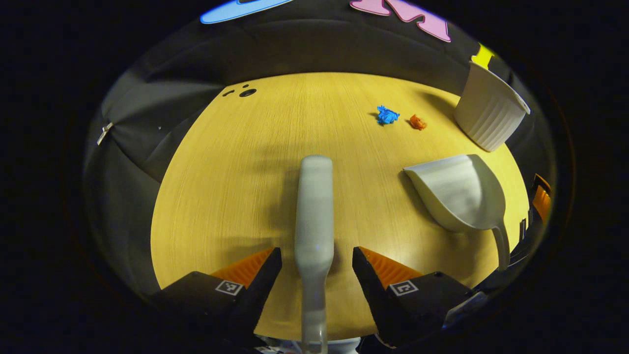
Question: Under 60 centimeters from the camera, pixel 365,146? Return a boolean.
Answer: true

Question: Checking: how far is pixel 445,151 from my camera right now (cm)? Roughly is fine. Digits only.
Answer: 24

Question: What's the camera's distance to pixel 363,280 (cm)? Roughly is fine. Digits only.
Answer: 10

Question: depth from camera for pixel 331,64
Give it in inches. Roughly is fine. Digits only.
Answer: 15

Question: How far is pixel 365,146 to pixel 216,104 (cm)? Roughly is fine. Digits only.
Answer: 43

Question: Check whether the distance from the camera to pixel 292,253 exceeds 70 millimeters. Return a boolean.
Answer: true

